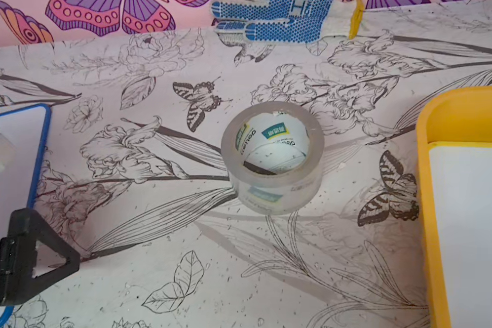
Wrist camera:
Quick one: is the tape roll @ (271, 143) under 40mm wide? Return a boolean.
false
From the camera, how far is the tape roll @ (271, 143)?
approximately 38.7cm
